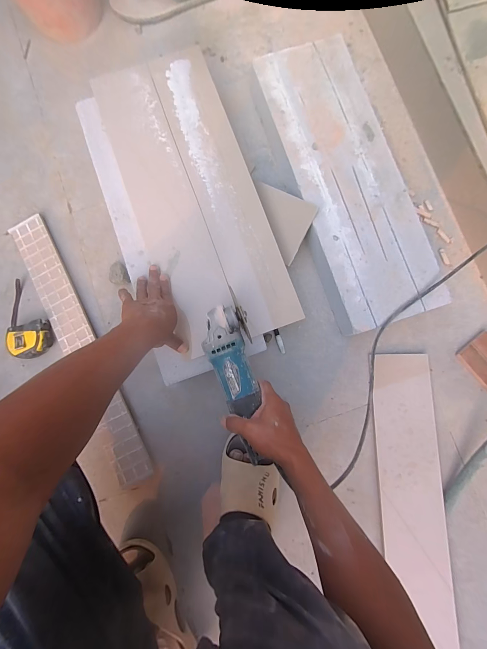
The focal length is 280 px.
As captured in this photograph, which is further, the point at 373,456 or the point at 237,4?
the point at 237,4

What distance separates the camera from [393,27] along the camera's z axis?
59.3 cm

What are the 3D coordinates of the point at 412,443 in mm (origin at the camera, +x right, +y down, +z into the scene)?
(327, 231, 549)

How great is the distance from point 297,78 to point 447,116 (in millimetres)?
307

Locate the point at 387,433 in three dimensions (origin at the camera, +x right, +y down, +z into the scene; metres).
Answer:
(0.281, 0.213, 0.553)

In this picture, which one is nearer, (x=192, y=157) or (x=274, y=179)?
(x=192, y=157)

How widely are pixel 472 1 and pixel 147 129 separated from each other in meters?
0.67

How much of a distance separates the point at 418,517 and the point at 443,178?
2.241ft

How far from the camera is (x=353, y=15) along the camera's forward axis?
0.66 m

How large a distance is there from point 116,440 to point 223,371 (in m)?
0.29

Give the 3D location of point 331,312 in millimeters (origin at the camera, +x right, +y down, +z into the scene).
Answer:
(183, -25, 589)

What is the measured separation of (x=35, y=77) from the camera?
0.66m

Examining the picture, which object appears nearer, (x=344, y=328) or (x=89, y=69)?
(x=344, y=328)

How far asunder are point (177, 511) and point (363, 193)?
737mm

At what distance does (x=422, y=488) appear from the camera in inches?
21.17

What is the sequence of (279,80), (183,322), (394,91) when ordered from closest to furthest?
(183,322)
(279,80)
(394,91)

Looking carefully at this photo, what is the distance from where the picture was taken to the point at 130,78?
0.56m

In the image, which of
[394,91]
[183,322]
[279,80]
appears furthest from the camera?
[394,91]

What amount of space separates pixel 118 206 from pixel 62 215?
170 millimetres

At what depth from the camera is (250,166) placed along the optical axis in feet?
2.05

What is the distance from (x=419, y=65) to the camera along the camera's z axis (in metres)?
0.58

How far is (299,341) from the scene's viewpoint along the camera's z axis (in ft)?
1.94

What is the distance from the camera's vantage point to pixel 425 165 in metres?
0.62
